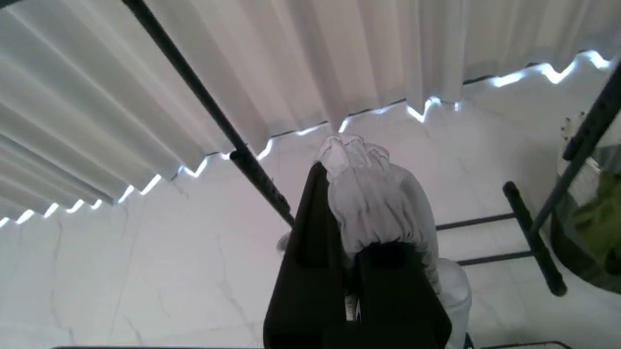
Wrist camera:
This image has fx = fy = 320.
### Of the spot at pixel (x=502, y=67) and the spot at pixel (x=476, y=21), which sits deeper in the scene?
The farther one is the spot at pixel (x=502, y=67).

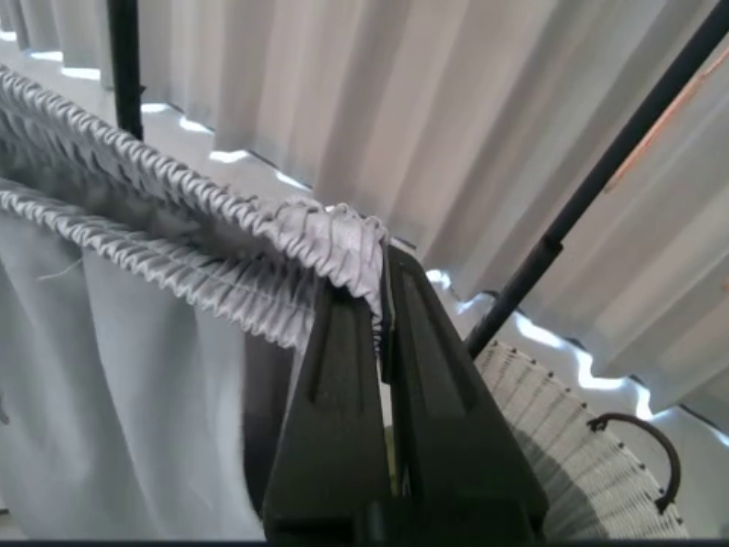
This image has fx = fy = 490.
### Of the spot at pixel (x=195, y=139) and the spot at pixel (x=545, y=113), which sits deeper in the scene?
The farther one is the spot at pixel (x=195, y=139).

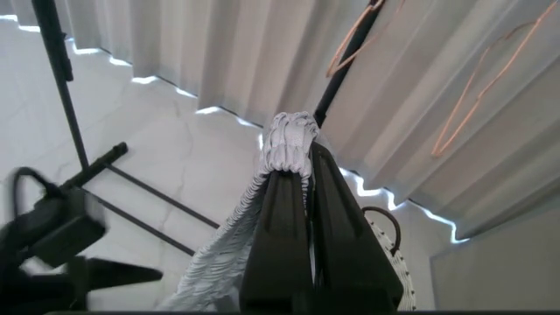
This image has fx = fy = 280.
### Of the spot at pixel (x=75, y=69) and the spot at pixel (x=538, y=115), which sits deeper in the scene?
The farther one is the spot at pixel (x=75, y=69).

